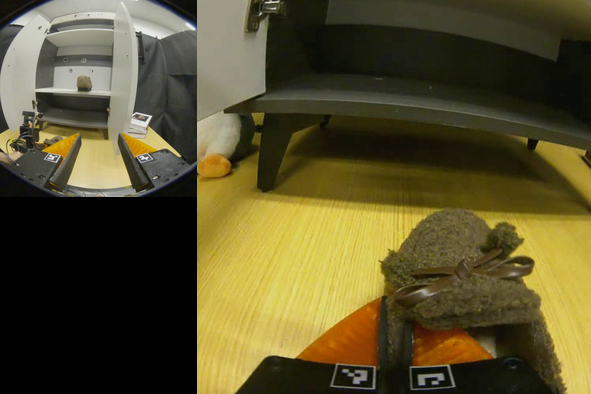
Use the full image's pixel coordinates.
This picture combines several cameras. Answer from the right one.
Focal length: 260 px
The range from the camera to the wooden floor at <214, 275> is 6.7 in.
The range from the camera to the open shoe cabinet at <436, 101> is 9.1 in.
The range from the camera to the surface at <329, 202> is 10.5 in.
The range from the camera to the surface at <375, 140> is 16.3 in.
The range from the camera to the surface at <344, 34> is 13.6 in.
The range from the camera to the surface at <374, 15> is 12.8 in.
